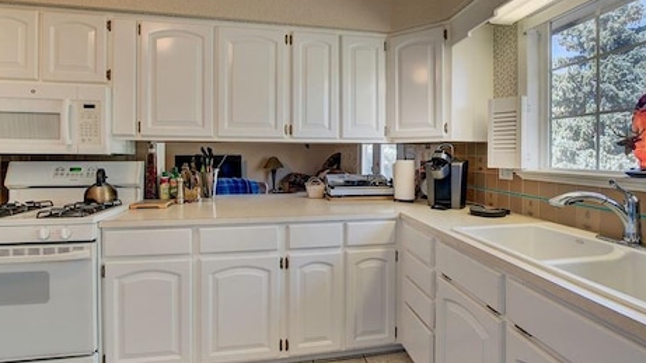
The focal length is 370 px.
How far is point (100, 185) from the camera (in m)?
2.201
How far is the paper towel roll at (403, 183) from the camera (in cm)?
255.1
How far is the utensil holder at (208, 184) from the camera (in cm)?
265.4
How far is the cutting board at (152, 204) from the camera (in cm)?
223.0
